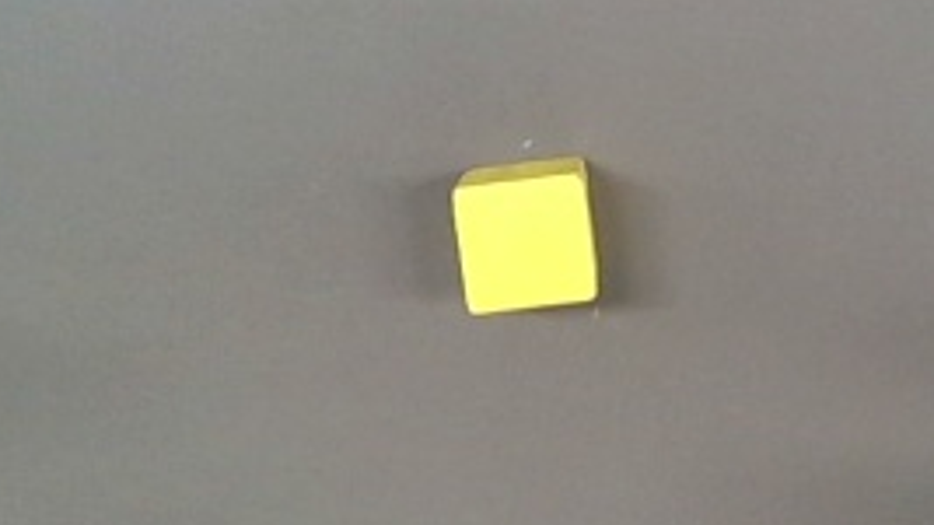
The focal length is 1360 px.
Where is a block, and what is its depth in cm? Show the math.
Location: (529, 243)
Opposite edges: (519, 161), (533, 311)
Size in pixels = sqrt((533 - 519)^2 + (311 - 161)^2) = 151 px
True size: about 5.8 cm
Distance from the camera = focal length * true size / size in pixels = 1360 * 5.8 / 151 = 52.2 cm
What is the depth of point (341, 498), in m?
0.59
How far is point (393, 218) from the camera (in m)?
0.56
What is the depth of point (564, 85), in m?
0.55
